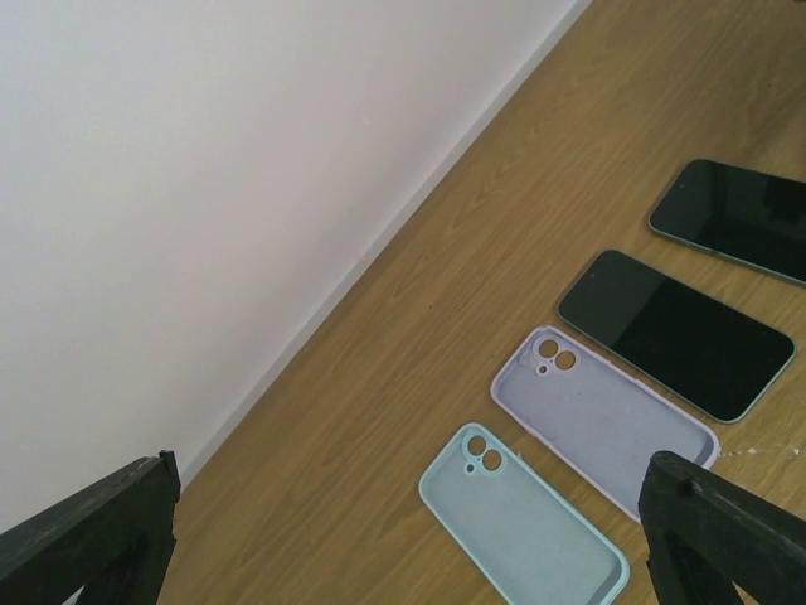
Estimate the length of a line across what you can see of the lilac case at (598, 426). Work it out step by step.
Actual size ≈ 7.6 cm
Edges: (568, 463), (636, 380)
Size in the image = sqrt((636 - 568)^2 + (463 - 380)^2) = 107 px
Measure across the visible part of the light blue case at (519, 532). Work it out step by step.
Actual size ≈ 7.7 cm
Edges: (483, 572), (556, 493)
Size in the image = sqrt((556 - 483)^2 + (572 - 493)^2) = 108 px
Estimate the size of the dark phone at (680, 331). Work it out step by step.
Actual size ≈ 14.5 cm
Edges: (585, 270), (766, 387)
Size in the image = sqrt((766 - 585)^2 + (387 - 270)^2) = 216 px
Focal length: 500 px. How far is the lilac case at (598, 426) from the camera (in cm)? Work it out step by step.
Depth = focal length * actual size / size in the image = 500 * 7.6 / 107 = 35.5 cm
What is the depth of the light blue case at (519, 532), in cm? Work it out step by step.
Depth = focal length * actual size / size in the image = 500 * 7.7 / 108 = 35.6 cm
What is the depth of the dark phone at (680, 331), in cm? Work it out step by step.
Depth = focal length * actual size / size in the image = 500 * 14.5 / 216 = 33.6 cm
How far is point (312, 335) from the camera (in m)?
0.55
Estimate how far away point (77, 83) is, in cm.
34.2
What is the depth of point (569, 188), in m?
0.45
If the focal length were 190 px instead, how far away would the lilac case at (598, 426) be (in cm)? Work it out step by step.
Depth = focal length * actual size / size in the image = 190 * 7.6 / 107 = 13.5 cm
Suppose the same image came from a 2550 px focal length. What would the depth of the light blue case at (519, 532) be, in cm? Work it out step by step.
Depth = focal length * actual size / size in the image = 2550 * 7.7 / 108 = 181.8 cm
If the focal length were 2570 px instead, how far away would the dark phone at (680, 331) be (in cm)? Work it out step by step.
Depth = focal length * actual size / size in the image = 2570 * 14.5 / 216 = 172.5 cm
